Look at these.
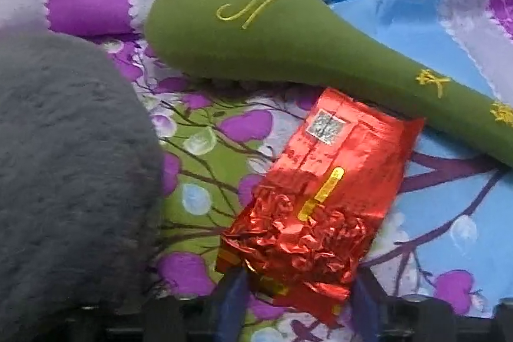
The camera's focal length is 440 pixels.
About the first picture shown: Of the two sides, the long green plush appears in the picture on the right.
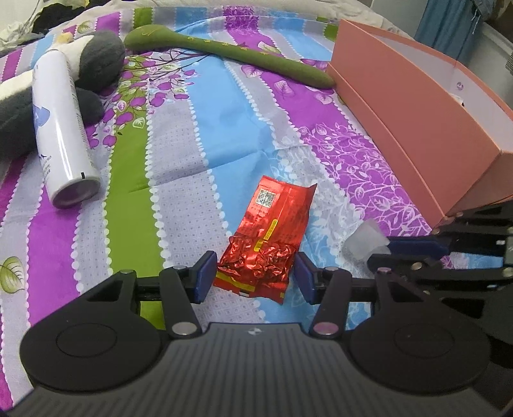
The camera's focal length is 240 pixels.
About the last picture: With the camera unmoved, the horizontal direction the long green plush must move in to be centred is right.
